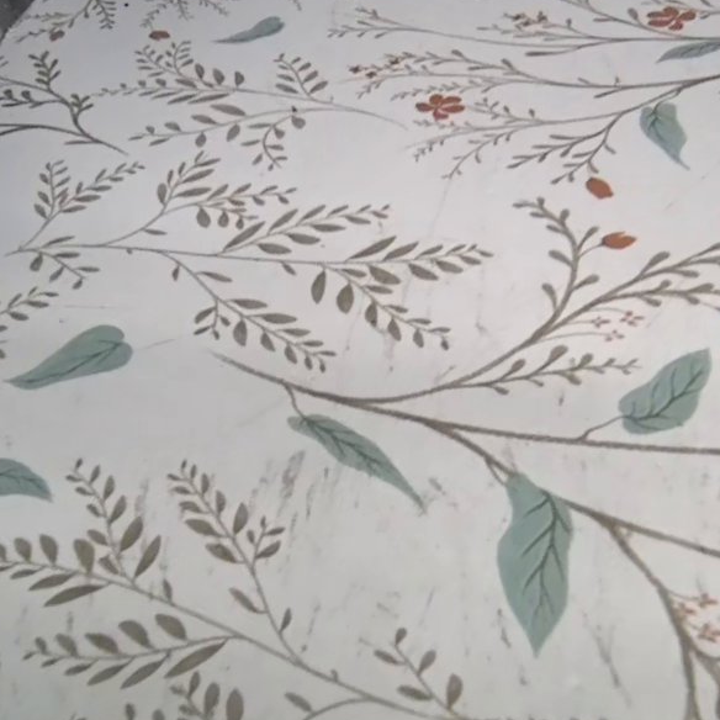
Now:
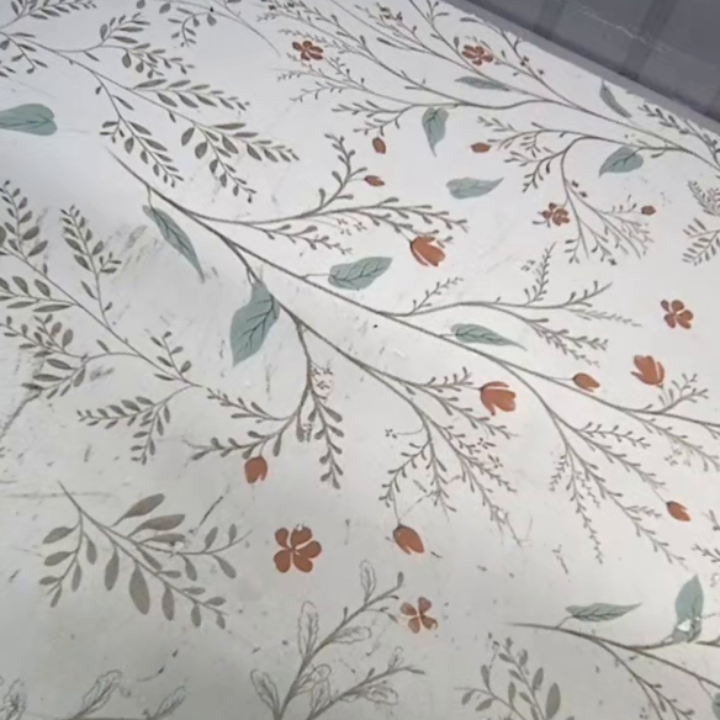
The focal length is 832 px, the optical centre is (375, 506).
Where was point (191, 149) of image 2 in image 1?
[332, 304]
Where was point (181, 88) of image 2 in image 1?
[288, 223]
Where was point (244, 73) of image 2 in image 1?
[367, 169]
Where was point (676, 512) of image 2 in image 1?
out of view
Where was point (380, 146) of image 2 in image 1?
[600, 188]
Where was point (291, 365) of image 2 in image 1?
[636, 613]
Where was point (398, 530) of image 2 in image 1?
out of view
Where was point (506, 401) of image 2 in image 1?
out of view
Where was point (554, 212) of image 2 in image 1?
out of view
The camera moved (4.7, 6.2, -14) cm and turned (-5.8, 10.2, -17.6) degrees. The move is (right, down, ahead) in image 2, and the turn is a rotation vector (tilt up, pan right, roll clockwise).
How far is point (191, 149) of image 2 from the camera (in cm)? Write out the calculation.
Match in image 1: (332, 304)
Lens distortion: small, but non-square pixels can throw off triangulation
Estimated depth: about 35.2 cm
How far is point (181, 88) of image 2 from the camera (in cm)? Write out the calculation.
Match in image 1: (288, 223)
Lens distortion: small, but non-square pixels can throw off triangulation
Estimated depth: about 36.9 cm
